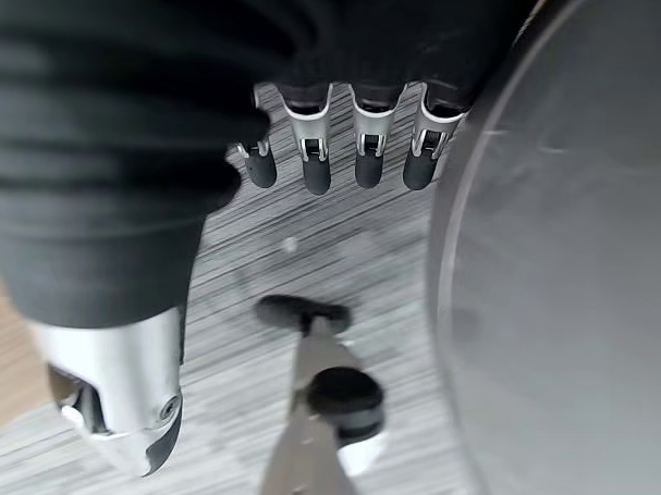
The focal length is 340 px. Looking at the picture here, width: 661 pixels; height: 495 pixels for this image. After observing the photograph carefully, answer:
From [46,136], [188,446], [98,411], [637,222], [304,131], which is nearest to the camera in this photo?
[46,136]

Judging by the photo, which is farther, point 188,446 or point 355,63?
point 188,446

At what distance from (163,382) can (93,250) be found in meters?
0.062

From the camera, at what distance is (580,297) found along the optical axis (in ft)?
0.474

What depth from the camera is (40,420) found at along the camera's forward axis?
71.6 cm

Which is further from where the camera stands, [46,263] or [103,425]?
[103,425]

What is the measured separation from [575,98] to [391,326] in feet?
1.783

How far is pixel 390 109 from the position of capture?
0.147m

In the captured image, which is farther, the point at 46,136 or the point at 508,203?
the point at 508,203

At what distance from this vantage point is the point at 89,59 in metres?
0.044

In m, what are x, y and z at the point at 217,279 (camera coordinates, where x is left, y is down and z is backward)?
(0.211, 0.059, -0.627)

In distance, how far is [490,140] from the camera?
131 mm

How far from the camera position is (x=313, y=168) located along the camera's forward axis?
0.691 feet

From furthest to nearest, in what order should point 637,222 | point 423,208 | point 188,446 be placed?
point 188,446, point 423,208, point 637,222

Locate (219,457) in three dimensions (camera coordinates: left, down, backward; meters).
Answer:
(0.238, 0.450, -0.709)

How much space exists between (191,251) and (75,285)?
25 millimetres

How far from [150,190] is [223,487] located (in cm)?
87.7

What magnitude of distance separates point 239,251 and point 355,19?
579mm

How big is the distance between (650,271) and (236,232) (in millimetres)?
556

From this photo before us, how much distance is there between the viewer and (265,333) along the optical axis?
643mm

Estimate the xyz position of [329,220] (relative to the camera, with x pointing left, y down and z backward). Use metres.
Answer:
(0.003, -0.047, -0.599)

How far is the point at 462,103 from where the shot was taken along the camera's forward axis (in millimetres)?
123

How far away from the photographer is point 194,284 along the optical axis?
63.3 centimetres
